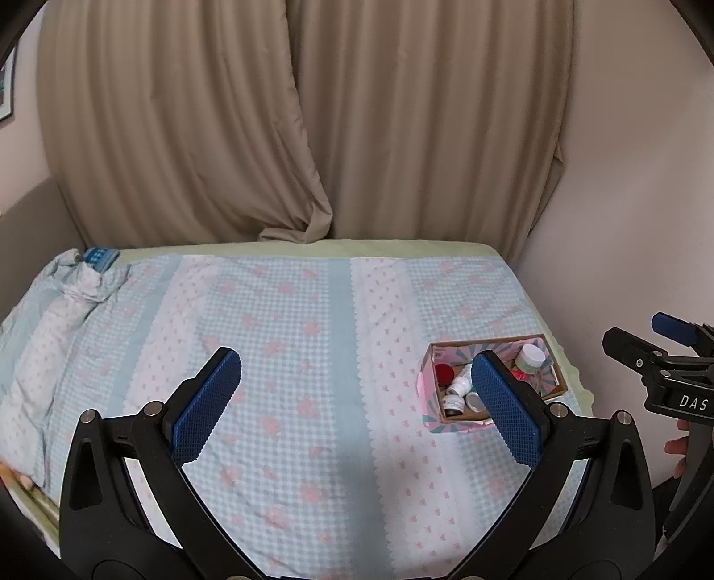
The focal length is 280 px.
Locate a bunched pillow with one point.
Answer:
[67, 304]

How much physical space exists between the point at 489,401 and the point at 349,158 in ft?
2.72

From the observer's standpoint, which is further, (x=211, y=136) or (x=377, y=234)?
(x=377, y=234)

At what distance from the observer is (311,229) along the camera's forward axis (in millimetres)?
898

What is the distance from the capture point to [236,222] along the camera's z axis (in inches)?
37.28

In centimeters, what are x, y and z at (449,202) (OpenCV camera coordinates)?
(34.6, -27.4, 96.9)

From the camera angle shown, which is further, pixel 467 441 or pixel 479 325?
pixel 479 325

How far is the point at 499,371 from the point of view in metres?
0.09

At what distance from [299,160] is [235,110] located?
0.851 feet

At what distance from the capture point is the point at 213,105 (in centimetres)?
60.8

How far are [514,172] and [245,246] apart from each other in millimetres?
1005

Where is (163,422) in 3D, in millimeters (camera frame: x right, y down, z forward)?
(-59, 44, 59)

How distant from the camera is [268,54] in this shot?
1.738 feet

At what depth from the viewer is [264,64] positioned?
55.6cm

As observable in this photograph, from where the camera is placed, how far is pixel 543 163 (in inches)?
29.66

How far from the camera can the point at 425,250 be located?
931 mm

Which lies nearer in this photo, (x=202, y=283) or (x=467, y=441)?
(x=467, y=441)

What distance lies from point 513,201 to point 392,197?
0.49 m
